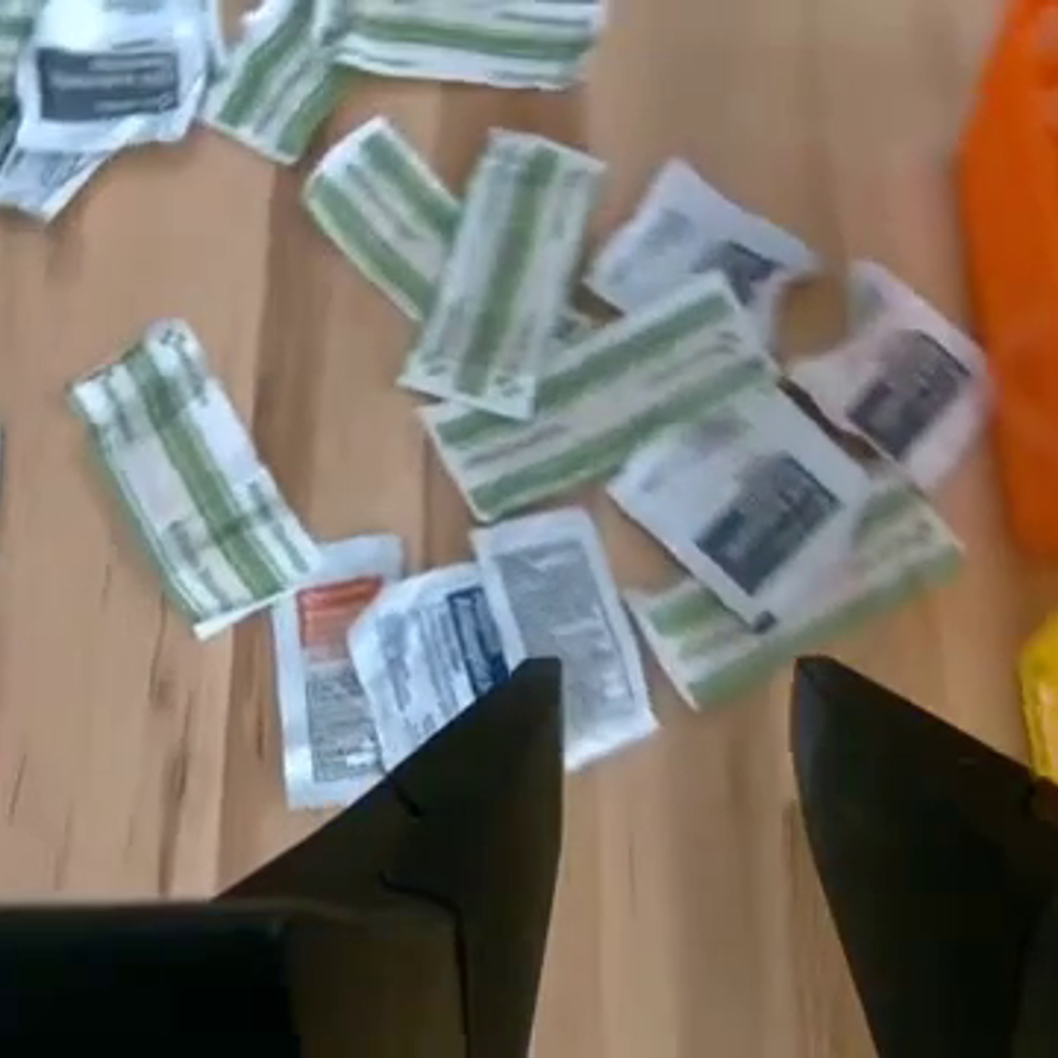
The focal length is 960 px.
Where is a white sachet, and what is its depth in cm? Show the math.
Pixel: (330, 768)
Opposite edges: (314, 806), (341, 542)
Size in the image = √((341 − 314)² + (806 − 542)²) = 265 px
Physical size ≈ 6.3 cm
Depth = focal length × physical size / size in the image = 960 × 6.3 / 265 = 22.8 cm
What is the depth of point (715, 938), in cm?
22.1
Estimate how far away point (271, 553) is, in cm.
23.2
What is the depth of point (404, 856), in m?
0.062
